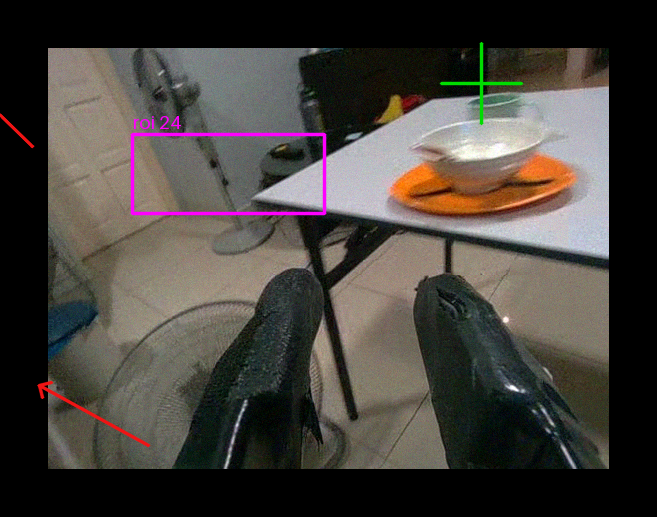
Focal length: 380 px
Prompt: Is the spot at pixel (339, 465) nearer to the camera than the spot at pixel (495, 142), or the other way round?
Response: the spot at pixel (495, 142)

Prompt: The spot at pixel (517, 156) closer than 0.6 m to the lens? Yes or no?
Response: yes

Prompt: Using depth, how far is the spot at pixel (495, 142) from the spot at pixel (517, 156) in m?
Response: about 0.099 m

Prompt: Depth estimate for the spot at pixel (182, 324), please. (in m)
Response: about 0.705 m

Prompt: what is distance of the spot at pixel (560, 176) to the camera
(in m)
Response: about 0.460 m

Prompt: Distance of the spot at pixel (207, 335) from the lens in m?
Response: about 0.732 m

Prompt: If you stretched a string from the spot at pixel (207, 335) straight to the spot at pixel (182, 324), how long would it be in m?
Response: about 0.055 m

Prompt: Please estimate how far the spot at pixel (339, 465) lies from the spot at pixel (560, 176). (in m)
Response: about 0.793 m

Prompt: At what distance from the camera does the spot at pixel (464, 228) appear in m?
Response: about 0.424 m

